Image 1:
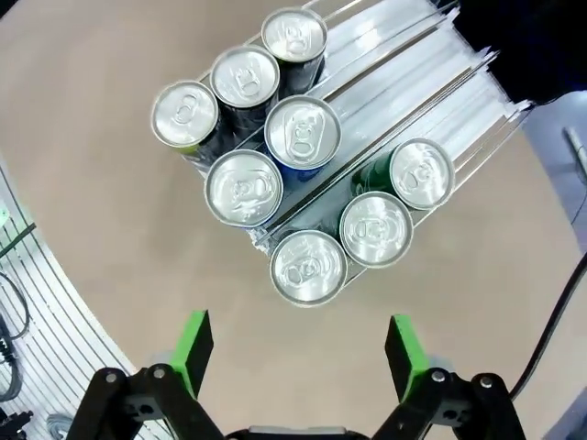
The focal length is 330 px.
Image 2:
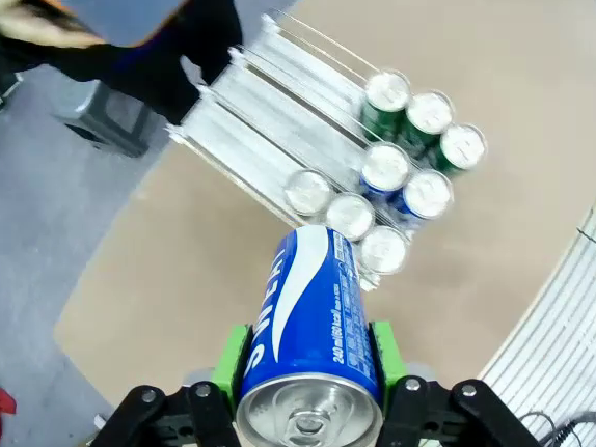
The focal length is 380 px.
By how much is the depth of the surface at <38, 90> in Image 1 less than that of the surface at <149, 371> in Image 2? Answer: 8.1 inches
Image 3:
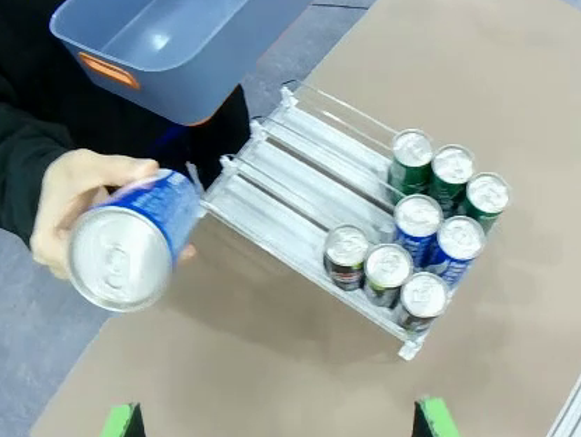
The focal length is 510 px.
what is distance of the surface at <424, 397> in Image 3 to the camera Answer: ~24.0 inches
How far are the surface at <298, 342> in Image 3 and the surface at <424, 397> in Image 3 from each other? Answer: ~7.2 inches
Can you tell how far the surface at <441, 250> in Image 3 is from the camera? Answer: ~21.3 inches
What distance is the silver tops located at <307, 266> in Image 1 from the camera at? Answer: ~8.5 inches
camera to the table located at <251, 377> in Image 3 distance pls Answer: ~25.4 inches
